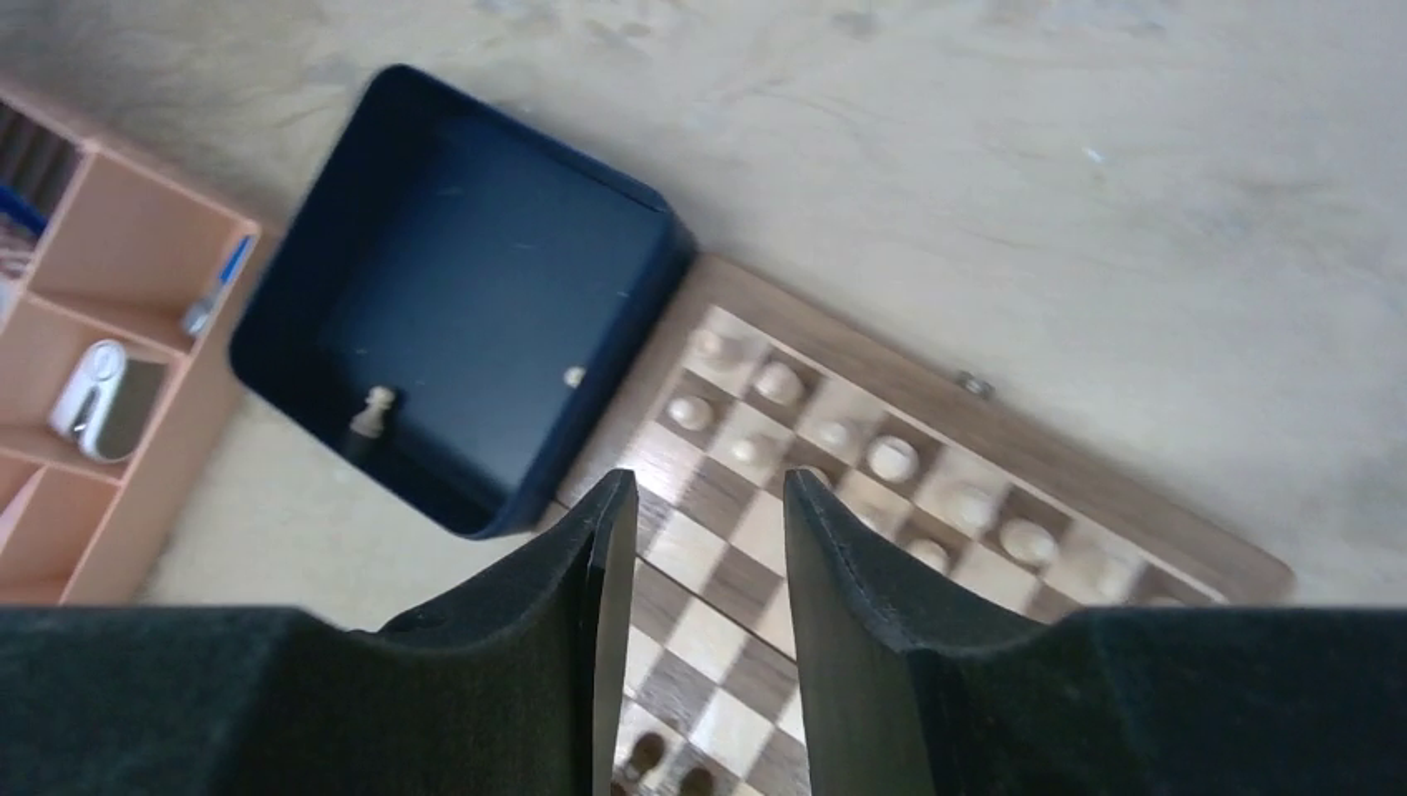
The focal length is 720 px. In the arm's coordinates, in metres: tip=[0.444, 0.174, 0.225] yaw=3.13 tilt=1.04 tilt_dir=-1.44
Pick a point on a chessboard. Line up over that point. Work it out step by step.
Chessboard: pixel (764, 390)
Going straight down, the gripper lands at: (815, 495)
Offset right in the picture ≈ -0.020 m
Offset up in the picture ≈ 0.048 m
Picture right, in the arm's axes = (cos(yaw), sin(yaw)) = (cos(3.13), sin(3.13)) = (-1.000, 0.012)
Picture up, in the arm's axes = (-sin(yaw), cos(yaw)) = (-0.012, -1.000)
Move = offset right · picture right + offset up · picture up = -0.020 · (-1.000, 0.012) + 0.048 · (-0.012, -1.000) = (0.019, -0.048) m
New position = tip + move = (0.444, 0.174) + (0.019, -0.048) = (0.463, 0.126) m
Length of the move = √(0.019² + (-0.048)²) = 0.052 m
Already lined up (within 0.02 m)? 0.052 ≥ 0.02, so no
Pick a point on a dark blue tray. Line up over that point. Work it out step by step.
Dark blue tray: pixel (481, 264)
Going straight down, the gripper lands at: (815, 495)
Offset right in the picture ≈ -0.181 m
Offset up in the picture ≈ 0.127 m
Picture right, in the arm's axes = (cos(yaw), sin(yaw)) = (cos(3.13), sin(3.13)) = (-1.000, 0.012)
Picture up, in the arm's axes = (-sin(yaw), cos(yaw)) = (-0.012, -1.000)
Move = offset right · picture right + offset up · picture up = -0.181 · (-1.000, 0.012) + 0.127 · (-0.012, -1.000) = (0.179, -0.129) m
New position = tip + move = (0.444, 0.174) + (0.179, -0.129) = (0.623, 0.045) m
Length of the move = √(0.179² + (-0.129)²) = 0.221 m
Already lined up (within 0.02 m)? 0.221 ≥ 0.02, so no
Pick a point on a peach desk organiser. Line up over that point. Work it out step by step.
Peach desk organiser: pixel (138, 241)
Going straight down, the gripper lands at: (815, 495)
Offset right in the picture ≈ -0.361 m
Offset up in the picture ≈ 0.137 m
Picture right, in the arm's axes = (cos(yaw), sin(yaw)) = (cos(3.13), sin(3.13)) = (-1.000, 0.012)
Picture up, in the arm's axes = (-sin(yaw), cos(yaw)) = (-0.012, -1.000)
Move = offset right · picture right + offset up · picture up = -0.361 · (-1.000, 0.012) + 0.137 · (-0.012, -1.000) = (0.359, -0.141) m
New position = tip + move = (0.444, 0.174) + (0.359, -0.141) = (0.803, 0.033) m
Length of the move = √(0.359² + (-0.141)²) = 0.386 m
Already lined up (within 0.02 m)? 0.386 ≥ 0.02, so no
